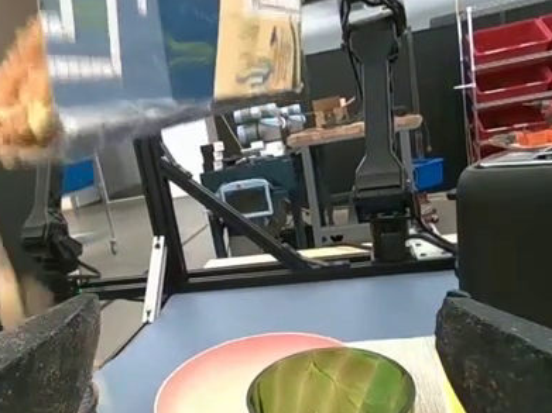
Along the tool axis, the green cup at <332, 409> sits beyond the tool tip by 13.4 cm.
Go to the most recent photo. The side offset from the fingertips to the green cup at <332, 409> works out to 6.0 cm right.
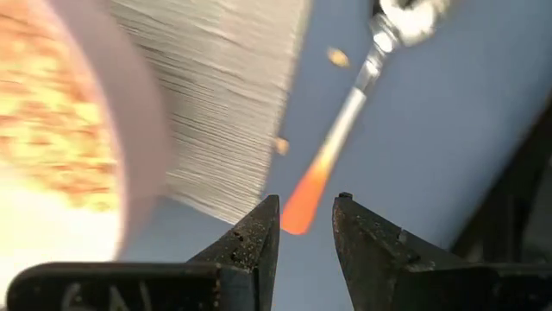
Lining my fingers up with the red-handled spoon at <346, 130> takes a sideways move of 3.1 cm right.
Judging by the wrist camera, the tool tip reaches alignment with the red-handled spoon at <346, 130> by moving up.
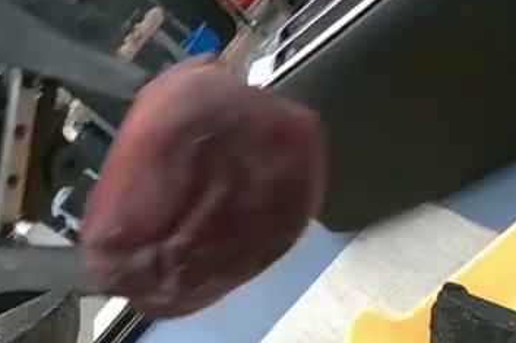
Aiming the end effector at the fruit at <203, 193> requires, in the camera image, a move up.
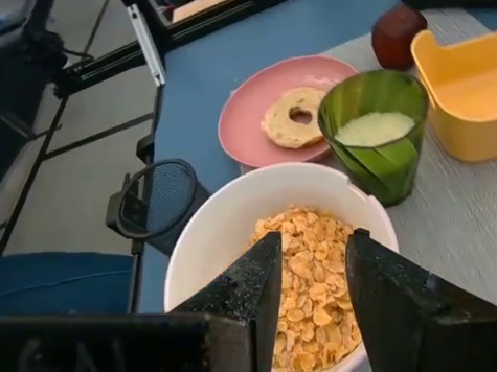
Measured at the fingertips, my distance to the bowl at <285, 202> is 19.7 cm.
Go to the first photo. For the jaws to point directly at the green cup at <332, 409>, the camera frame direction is down.
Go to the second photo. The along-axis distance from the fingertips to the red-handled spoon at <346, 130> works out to 6.9 cm.
